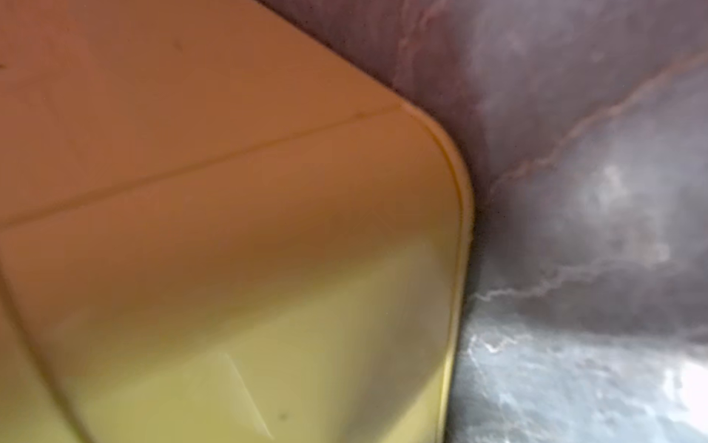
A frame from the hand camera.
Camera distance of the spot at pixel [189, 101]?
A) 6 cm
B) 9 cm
B
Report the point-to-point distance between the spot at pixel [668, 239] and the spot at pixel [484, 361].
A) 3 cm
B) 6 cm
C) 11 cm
B
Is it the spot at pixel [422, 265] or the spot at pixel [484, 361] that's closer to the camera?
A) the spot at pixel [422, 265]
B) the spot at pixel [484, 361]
A
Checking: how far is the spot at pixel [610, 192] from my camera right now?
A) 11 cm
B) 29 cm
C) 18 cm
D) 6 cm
D
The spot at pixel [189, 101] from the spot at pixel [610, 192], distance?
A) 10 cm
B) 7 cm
B
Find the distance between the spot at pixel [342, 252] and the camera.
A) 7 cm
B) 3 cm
A
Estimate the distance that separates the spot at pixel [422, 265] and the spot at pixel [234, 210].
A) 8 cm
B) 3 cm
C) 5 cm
B
